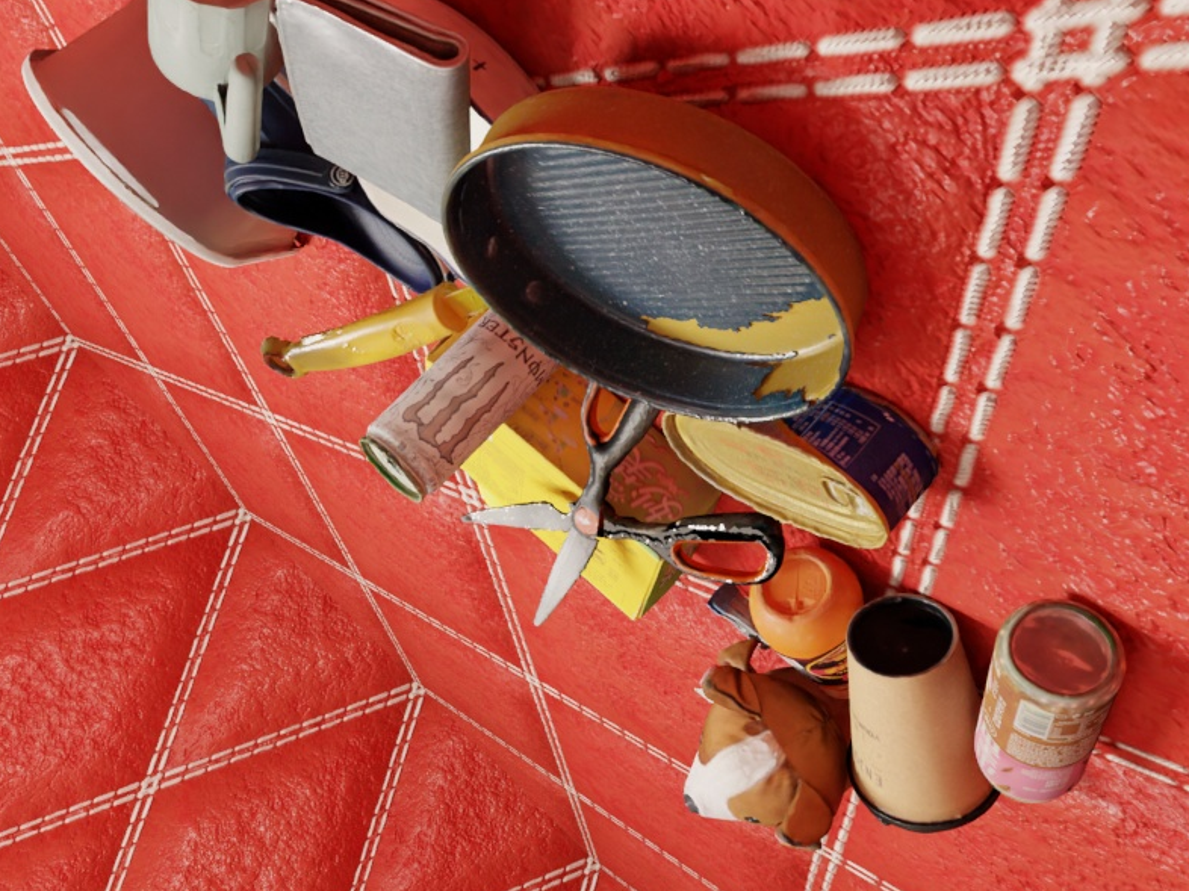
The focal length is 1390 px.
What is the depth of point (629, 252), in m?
0.64
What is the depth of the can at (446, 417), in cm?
87.0
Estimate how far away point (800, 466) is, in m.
0.69
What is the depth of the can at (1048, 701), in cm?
70.8
